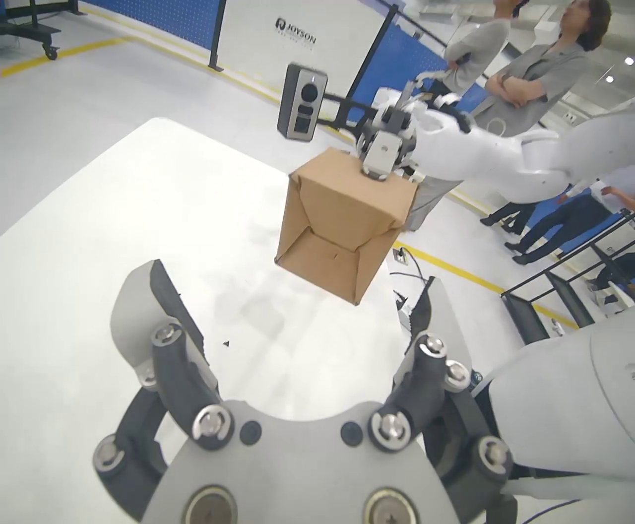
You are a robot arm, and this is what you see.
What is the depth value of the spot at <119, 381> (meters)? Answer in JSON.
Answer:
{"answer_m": 0.22}
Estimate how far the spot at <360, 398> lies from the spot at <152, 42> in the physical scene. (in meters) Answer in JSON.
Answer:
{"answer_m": 3.55}
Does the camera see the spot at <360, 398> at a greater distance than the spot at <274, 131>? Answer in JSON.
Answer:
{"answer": false}
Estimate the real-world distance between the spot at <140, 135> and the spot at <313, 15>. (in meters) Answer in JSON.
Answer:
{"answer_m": 2.61}
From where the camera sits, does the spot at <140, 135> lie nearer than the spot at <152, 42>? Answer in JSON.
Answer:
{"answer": true}
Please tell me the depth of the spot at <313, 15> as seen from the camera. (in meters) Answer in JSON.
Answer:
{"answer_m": 2.02}
